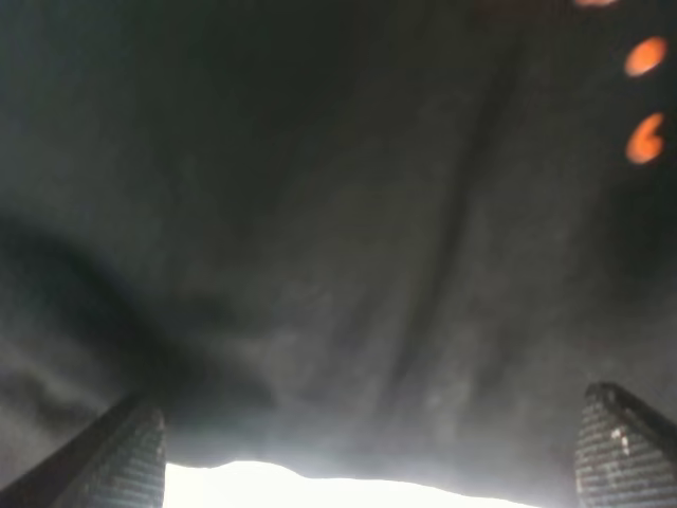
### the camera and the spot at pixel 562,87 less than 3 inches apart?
No

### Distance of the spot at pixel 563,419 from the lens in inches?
6.2

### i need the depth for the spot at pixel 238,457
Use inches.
6.7

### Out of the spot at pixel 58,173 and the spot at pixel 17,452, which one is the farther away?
spot at pixel 17,452

